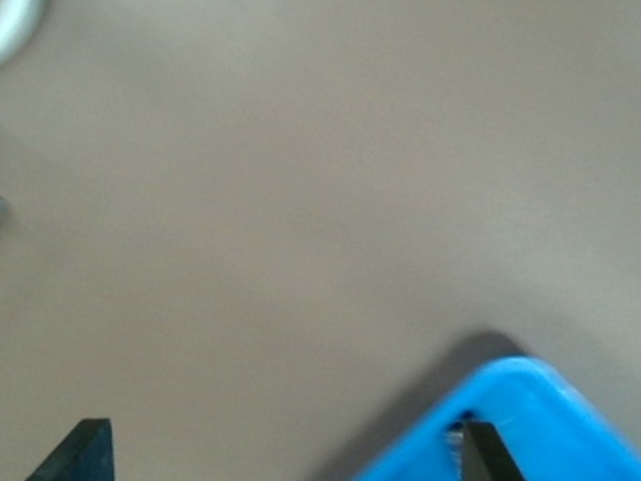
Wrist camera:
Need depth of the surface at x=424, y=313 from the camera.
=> Around 0.463 metres.
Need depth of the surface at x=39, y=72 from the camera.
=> Around 0.418 metres.
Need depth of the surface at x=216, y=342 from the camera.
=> Around 0.467 metres.
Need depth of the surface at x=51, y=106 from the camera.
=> Around 0.424 metres.
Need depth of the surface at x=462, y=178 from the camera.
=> Around 0.439 metres.
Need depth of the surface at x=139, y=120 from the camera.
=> Around 0.426 metres.
